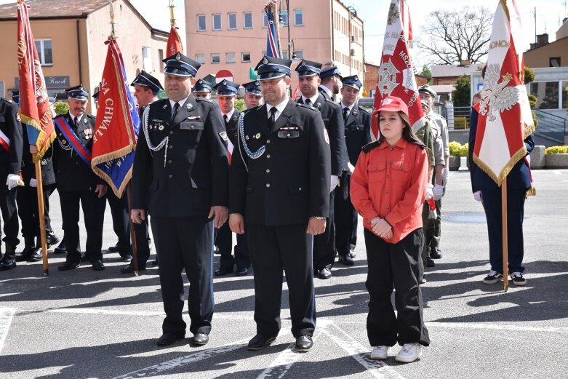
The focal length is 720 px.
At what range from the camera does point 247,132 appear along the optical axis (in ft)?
18.5

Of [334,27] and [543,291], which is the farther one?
[334,27]

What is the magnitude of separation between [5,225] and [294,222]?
204 inches

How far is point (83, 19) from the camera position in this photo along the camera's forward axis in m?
46.0

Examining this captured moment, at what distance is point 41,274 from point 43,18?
41.2 metres

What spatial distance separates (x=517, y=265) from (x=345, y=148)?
224 cm

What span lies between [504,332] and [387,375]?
4.70 ft

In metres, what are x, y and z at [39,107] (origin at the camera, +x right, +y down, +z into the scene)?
(-2.98, -1.00, 8.74)

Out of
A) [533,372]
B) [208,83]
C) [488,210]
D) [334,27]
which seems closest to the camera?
[533,372]

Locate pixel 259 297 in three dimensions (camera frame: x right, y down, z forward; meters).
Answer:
(-0.20, 0.86, 5.70)

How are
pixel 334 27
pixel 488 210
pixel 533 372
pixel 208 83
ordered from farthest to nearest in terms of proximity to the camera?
pixel 334 27 > pixel 208 83 > pixel 488 210 > pixel 533 372

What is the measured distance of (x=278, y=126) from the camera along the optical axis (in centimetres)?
554

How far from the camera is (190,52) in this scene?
235 ft

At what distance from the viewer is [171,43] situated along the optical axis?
1110 cm

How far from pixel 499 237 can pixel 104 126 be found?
15.5 feet

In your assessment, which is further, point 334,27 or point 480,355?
point 334,27

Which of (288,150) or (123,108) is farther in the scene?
(123,108)

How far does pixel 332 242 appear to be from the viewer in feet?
27.0

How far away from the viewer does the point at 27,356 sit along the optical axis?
556 cm

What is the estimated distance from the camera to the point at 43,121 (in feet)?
28.7

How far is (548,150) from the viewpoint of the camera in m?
22.4

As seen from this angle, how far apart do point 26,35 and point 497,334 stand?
6.33m

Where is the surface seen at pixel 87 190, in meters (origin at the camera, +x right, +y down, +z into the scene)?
(-2.45, 0.01, 8.92)
